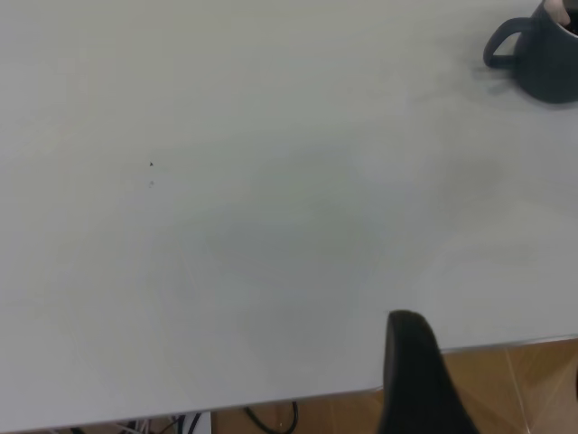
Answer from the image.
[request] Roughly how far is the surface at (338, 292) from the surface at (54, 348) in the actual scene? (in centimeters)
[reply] 25.3
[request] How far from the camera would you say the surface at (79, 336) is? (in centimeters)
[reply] 49.0
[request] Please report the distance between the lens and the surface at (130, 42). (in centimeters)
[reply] 62.5
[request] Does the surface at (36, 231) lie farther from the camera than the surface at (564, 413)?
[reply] no
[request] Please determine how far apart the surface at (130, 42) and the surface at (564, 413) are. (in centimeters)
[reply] 139.5
